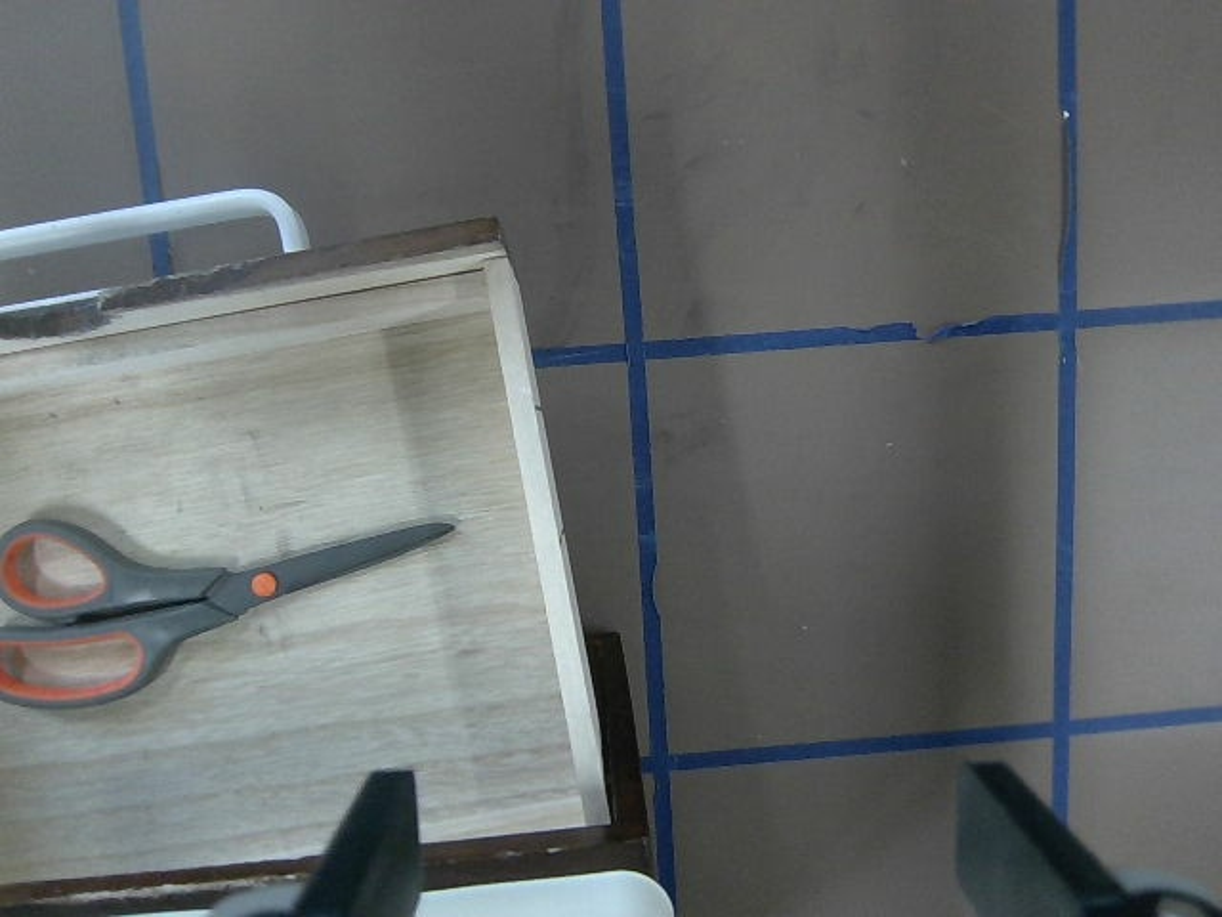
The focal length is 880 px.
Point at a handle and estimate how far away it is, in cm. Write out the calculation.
Pixel: (96, 663)
Edge pixels: (111, 619), (121, 697)
Size in the image = √((121 - 111)² + (697 - 619)²) = 79 px
True size ≈ 3.3 cm
Depth = focal length · true size / size in the image = 880 · 3.3 / 79 = 36.8 cm
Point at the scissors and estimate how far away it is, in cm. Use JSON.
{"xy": [121, 616], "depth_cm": 36.4}
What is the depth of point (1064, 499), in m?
0.504
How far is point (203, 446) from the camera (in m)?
0.371
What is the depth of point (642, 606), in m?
0.503
